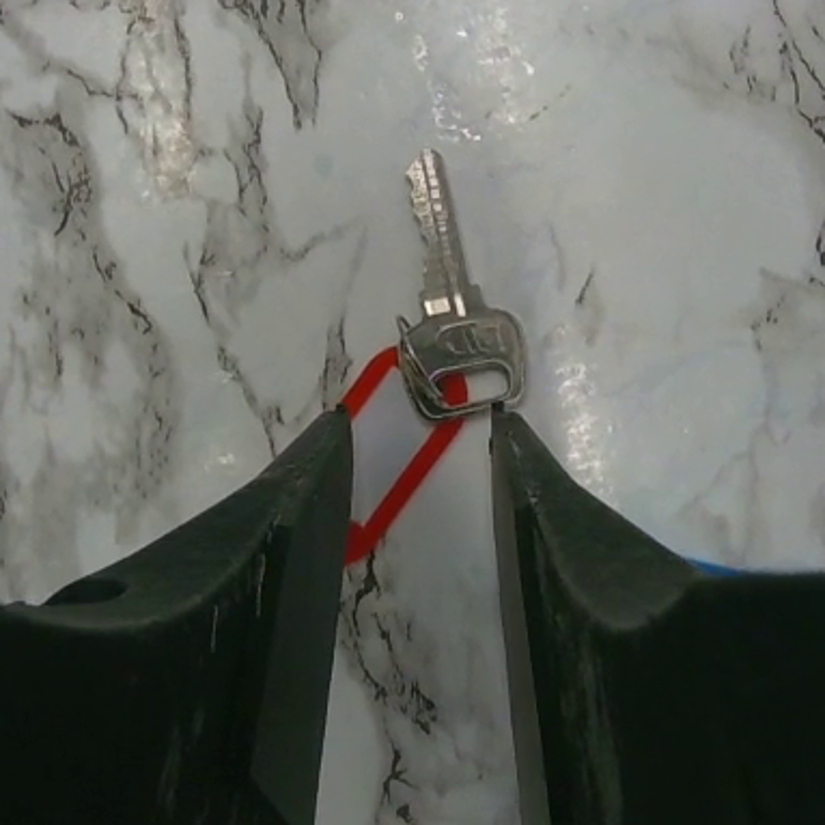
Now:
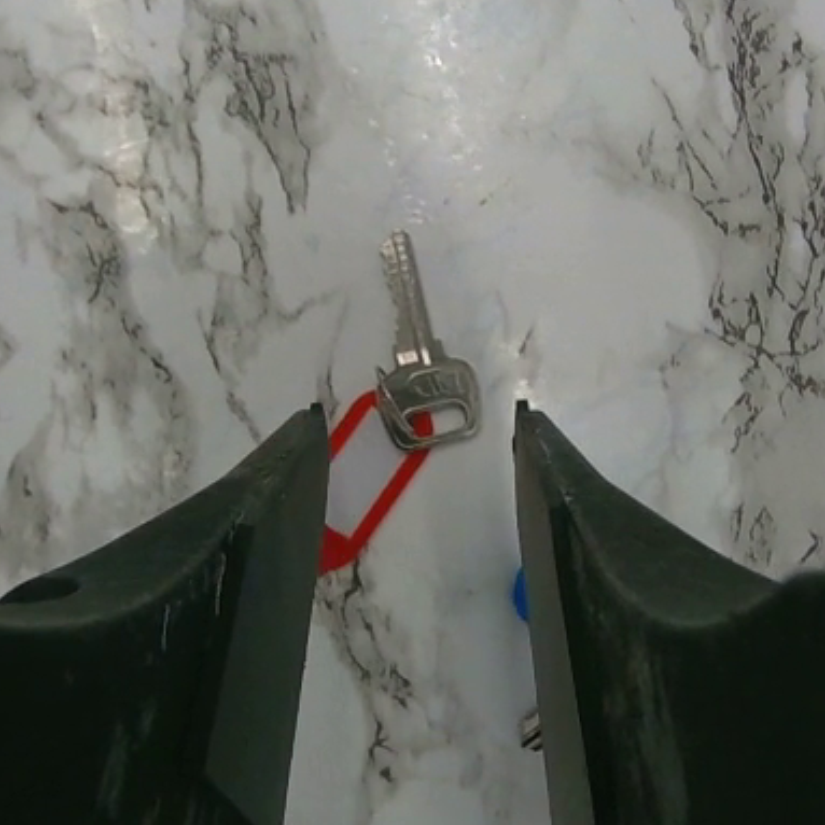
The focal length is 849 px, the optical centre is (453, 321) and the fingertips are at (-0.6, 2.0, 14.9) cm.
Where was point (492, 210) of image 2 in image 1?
[545, 125]
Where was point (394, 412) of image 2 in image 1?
[419, 374]
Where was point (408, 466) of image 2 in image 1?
[436, 440]
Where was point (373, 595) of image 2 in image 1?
[391, 597]
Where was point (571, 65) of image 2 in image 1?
out of view
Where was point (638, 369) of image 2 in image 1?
[725, 326]
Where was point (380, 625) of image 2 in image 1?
[399, 633]
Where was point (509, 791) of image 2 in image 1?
out of view
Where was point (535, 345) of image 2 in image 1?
[596, 294]
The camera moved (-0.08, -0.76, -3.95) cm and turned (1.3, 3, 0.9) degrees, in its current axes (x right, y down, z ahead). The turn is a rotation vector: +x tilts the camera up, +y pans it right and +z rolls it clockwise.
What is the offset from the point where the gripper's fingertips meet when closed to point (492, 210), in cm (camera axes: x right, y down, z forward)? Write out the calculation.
In image 1: (545, 125)
Lens distortion: small
With the camera's turn undone = (545, 125) rotated by (-1.3, -3, -0.9) degrees = (497, 145)
Parallax in y = 145 - 210 = -65 px
Pixels from centre = 145 - 321 = -176 px
Depth = (focal length * move down - pixels from centre * move ahead) / parallax = (849 * (-0.76) - (-176) * (-3.95)) / (-65) = (-645.24 - 695.2) / (-65) = -1340.44 / (-65) = 20.6 cm
Right of the camera = (x - centre x) * depth / focal length = (492 - 453) * 20.6 / 849 = 0.9 cm
Down from the camera = (y - centre y) * depth / focal length = (210 - 321) * 20.6 / 849 = -2.7 cm
Offset = (right, down, depth) - fingertips = (0.9, -2.7, 20.6) - (-0.6, 2.0, 14.9) = (1.5, -4.7, 5.7) cm
Between the fingers? no
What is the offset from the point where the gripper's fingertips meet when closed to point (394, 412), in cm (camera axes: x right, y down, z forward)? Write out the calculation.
In image 1: (419, 374)
Lens distortion: small
With the camera's turn undone = (419, 374) rotated by (-1.3, -3, -0.9) degrees = (375, 394)
Parallax in x = 375 - 394 = -19 px
Pixels from centre = 375 - 453 = -78 px
Depth = (focal length * move right - pixels from centre * move ahead) / parallax = (849 * (-0.08) - (-78) * (-3.95)) / (-19) = (-67.92 - 308.1) / (-19) = -376.02 / (-19) = 19.8 cm
Right of the camera = (x - centre x) * depth / focal length = (394 - 453) * 19.8 / 849 = -1.4 cm
Down from the camera = (y - centre y) * depth / focal length = (412 - 321) * 19.8 / 849 = 2.1 cm
Offset = (right, down, depth) - fingertips = (-1.4, 2.1, 19.8) - (-0.6, 2.0, 14.9) = (-0.8, 0.1, 4.9) cm
Between the fingers? no
